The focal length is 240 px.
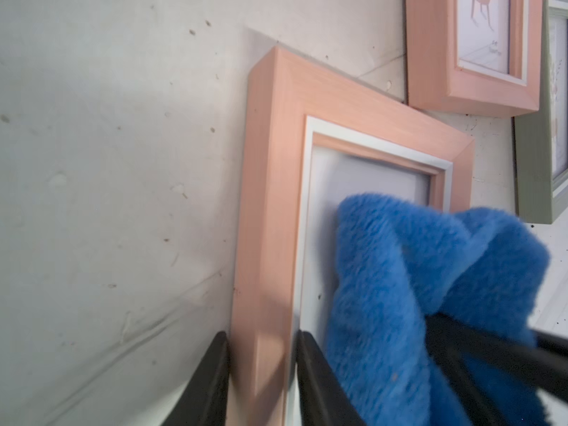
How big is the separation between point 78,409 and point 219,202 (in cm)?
7.6

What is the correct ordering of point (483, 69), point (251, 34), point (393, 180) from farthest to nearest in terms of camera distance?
point (483, 69) > point (393, 180) > point (251, 34)

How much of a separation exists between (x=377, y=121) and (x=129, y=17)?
0.102m

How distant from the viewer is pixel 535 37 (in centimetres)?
17.5

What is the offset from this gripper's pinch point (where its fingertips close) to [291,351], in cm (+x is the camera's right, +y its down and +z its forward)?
(1.0, 0.3, 0.1)

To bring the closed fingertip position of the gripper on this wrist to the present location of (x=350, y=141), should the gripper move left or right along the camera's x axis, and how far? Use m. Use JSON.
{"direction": "right", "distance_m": 0.035}

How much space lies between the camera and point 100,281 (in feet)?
0.237

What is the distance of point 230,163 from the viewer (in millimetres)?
90

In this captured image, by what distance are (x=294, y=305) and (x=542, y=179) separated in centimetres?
26.7

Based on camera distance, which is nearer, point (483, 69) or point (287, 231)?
point (287, 231)

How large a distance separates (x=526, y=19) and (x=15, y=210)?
0.292m

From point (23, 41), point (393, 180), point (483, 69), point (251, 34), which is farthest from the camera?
point (483, 69)

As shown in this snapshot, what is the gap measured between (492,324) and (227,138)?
5.49 inches

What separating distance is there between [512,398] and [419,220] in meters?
0.081

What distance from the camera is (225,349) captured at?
8.6cm

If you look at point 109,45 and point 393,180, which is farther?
point 393,180

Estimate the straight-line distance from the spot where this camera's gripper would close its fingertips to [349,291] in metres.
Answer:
0.041

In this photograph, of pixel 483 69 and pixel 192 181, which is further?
pixel 483 69

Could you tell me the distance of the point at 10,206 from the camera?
6.0cm

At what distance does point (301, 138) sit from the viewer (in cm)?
9.3

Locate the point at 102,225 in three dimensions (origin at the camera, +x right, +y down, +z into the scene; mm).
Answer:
(-58, 4, 71)

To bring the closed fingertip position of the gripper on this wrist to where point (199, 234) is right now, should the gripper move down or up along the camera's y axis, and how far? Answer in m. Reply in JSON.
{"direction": "up", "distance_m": 0.042}

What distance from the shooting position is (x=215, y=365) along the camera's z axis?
0.074m

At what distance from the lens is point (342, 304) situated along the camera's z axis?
109 millimetres

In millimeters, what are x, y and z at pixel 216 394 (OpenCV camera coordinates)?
(-20, 51, 71)

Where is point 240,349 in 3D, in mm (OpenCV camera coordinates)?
(-17, 49, 91)

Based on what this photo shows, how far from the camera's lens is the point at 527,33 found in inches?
6.99
